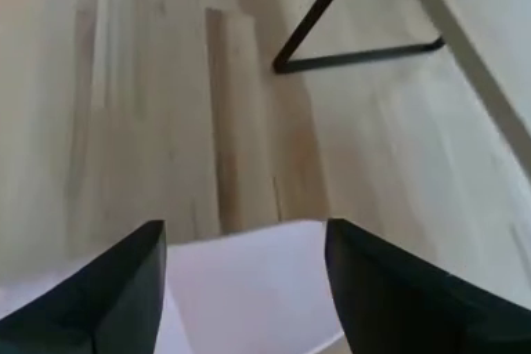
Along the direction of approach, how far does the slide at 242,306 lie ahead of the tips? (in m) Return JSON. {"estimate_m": 0.114}
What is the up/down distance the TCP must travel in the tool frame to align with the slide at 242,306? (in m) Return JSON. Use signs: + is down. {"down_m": 0.111}
